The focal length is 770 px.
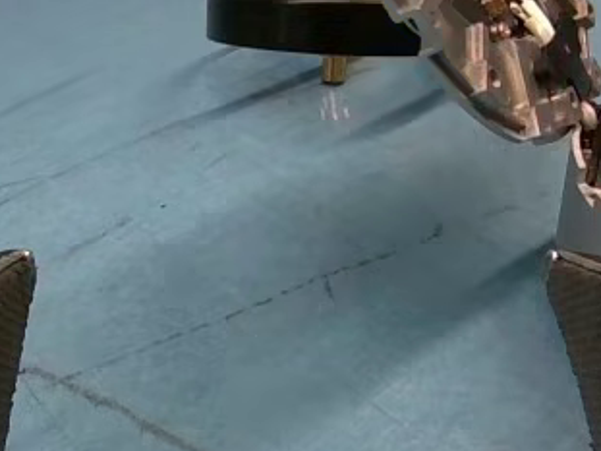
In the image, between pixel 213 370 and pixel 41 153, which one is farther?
pixel 41 153

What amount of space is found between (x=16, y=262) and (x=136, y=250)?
8.6 centimetres

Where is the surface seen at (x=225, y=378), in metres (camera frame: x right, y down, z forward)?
(-0.015, 0.030, 0.147)

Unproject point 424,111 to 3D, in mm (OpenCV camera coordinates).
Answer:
(37, -34, 233)

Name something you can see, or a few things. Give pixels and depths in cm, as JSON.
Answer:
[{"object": "spoked rotor", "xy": [312, 14], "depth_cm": 21.3}]

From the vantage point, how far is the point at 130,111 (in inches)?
9.56

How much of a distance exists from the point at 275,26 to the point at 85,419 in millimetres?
126

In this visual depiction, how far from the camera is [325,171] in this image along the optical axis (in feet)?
0.679

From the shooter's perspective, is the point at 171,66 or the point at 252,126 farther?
the point at 171,66

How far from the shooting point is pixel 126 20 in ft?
1.023

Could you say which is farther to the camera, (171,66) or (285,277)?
(171,66)

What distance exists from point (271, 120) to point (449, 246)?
7.9cm

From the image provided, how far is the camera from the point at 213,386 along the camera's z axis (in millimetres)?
146

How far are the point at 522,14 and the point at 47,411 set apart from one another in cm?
11.9

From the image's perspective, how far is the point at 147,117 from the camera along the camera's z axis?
24.0 centimetres

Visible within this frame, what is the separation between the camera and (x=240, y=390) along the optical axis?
0.145 meters

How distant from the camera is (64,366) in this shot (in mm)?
151

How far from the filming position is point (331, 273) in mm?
172
